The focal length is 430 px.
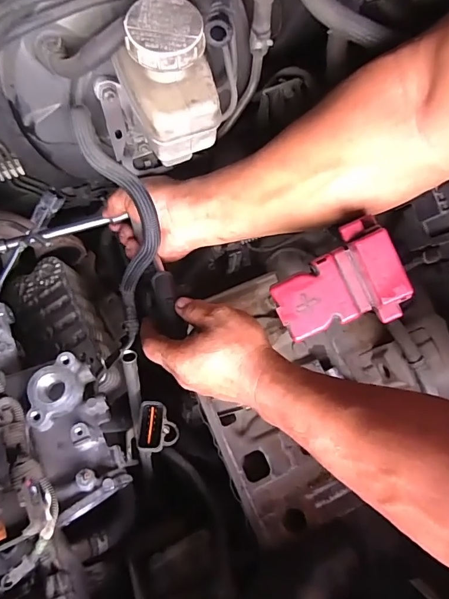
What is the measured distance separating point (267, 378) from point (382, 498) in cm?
11.5

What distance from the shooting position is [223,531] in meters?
0.451

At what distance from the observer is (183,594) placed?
0.444 meters

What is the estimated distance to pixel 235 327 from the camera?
36.5cm

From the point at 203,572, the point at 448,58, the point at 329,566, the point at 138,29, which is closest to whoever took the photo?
the point at 448,58

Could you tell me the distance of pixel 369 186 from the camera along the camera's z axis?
1.102 ft

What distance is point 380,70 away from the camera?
0.309m

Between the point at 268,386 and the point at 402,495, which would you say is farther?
the point at 268,386

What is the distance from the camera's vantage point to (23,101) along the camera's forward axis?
0.402m

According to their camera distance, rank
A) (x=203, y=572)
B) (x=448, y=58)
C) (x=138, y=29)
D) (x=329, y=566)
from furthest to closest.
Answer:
(x=203, y=572)
(x=329, y=566)
(x=138, y=29)
(x=448, y=58)

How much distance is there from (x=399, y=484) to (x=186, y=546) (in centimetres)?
28.7

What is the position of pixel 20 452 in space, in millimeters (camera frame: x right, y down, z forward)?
(-176, 132, 364)

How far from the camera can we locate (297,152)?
352 millimetres

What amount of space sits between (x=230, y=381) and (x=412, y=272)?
0.218 meters

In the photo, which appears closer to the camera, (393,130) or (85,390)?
(393,130)

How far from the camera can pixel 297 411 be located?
32.7cm

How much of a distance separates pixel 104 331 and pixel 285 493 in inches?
11.85

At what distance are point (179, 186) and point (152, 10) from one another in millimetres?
158

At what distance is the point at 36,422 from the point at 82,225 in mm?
220

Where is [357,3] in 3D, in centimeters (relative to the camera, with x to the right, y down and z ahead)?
(11.5, -25.5, 37.3)

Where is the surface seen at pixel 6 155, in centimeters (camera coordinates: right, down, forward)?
(-28.3, -18.6, 55.0)

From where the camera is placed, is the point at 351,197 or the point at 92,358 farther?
the point at 92,358

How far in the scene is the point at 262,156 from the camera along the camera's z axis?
1.234 ft
